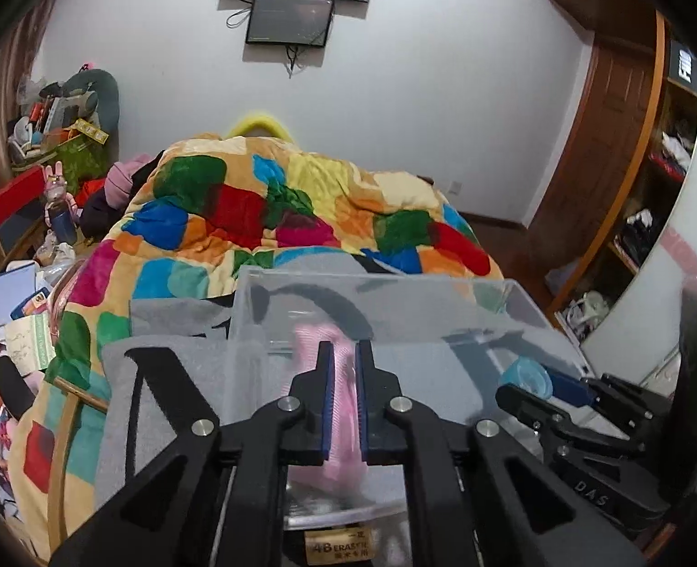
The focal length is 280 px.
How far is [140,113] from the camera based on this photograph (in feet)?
3.311

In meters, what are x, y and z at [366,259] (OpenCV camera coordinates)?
(0.029, -0.037, 0.444)

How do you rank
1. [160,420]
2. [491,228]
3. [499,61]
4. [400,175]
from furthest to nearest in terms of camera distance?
[491,228] > [499,61] > [400,175] > [160,420]

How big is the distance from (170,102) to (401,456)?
1.708 m

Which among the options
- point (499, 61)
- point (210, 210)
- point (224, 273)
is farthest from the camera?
point (499, 61)

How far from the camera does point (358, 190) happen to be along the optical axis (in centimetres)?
71.0

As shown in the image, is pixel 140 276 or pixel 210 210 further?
pixel 210 210

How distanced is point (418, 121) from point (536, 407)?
170.4 centimetres

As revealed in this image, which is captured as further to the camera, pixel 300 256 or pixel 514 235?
pixel 514 235

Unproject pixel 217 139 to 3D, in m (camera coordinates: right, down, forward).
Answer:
(-0.368, -0.404, 0.650)

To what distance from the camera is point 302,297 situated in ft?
0.668

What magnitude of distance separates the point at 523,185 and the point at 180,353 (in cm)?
246.1

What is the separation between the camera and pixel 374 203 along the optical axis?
70.8cm

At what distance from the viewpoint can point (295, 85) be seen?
1178 mm

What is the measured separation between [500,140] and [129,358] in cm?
216.0

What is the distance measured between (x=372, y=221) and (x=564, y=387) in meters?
0.613

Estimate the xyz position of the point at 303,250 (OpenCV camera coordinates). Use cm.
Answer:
(-7.9, -5.7, 48.1)

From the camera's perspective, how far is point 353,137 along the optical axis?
4.775 ft

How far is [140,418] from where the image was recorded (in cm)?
14.4

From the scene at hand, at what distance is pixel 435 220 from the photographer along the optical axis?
675 mm

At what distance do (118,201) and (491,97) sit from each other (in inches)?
78.74

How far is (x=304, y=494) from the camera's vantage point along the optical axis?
0.138 metres

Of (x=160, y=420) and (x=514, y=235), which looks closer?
(x=160, y=420)
